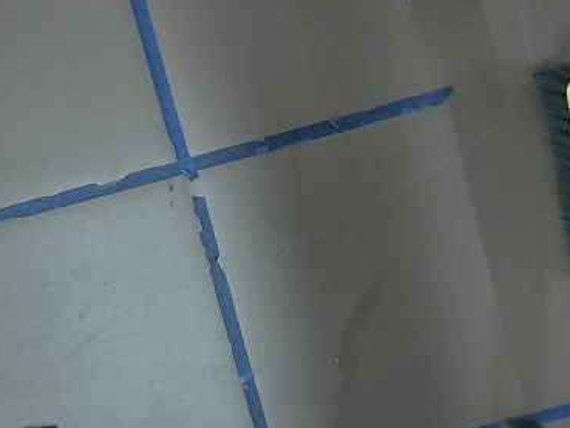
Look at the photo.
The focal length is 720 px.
### From this vantage point, how far off is the spot at pixel x=20, y=192 in meters? Roughly is fine.
Maybe 0.48 meters.

### From this vantage point, how far off is the spot at pixel x=166, y=325 in meters? Roughly is fine.
Maybe 0.50 meters.

### From this vantage point, how far off is the spot at pixel x=298, y=101 in meters? Roughly is fine.
Maybe 0.48 meters.

### From this vantage point, how far off is the spot at pixel x=359, y=130 in meters? Roughly is fine.
Maybe 0.48 meters.

### From this vantage point, how far off is the spot at pixel x=251, y=286 in meters? Roughly is fine.
Maybe 0.50 meters.

### From this vantage point, how far off is the spot at pixel x=200, y=93 in meters? Roughly is fine.
Maybe 0.47 meters.

